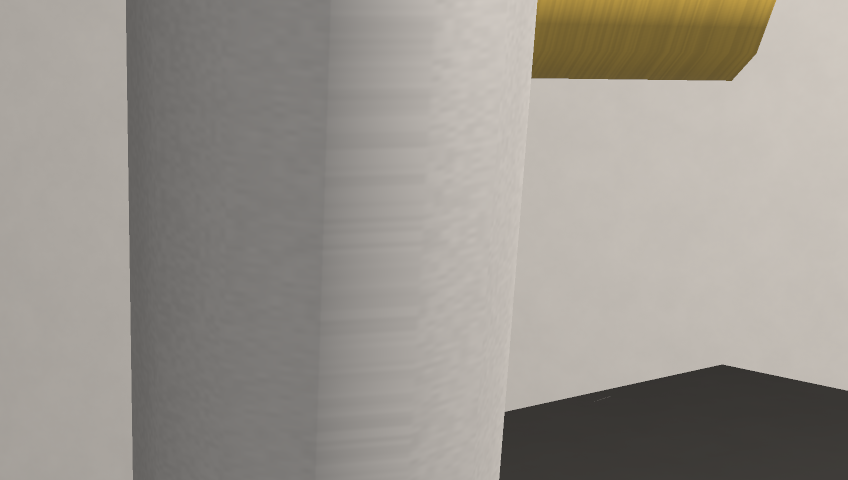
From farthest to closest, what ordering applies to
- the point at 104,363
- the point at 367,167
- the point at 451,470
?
the point at 104,363 > the point at 451,470 > the point at 367,167

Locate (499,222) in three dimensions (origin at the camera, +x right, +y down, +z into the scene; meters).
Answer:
(0.011, -0.003, 0.220)

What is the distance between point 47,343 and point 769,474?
5.643ft

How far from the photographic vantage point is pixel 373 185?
0.202 metres

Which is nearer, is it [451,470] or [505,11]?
[505,11]

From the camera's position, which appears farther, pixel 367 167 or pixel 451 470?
pixel 451 470

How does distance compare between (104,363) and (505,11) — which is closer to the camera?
(505,11)

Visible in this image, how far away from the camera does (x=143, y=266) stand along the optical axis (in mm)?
222

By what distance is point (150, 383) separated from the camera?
0.226 meters

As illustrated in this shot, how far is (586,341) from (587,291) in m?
0.080

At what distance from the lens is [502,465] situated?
3.384ft

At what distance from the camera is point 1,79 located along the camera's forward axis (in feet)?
8.043

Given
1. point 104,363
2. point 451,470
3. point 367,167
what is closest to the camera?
point 367,167

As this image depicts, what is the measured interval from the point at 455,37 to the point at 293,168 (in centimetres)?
2.9

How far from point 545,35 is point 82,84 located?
7.031 ft

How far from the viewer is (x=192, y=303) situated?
21.3 cm

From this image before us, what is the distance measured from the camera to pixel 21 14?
2.430m

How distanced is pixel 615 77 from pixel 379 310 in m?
0.206

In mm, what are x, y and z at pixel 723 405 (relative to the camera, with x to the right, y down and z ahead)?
(249, 138, 1217)

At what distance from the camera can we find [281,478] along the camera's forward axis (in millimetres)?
216

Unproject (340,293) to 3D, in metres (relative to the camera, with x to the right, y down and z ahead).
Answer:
(-0.012, 0.008, 0.206)

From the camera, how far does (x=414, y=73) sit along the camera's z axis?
198 mm

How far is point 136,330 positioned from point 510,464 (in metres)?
0.825
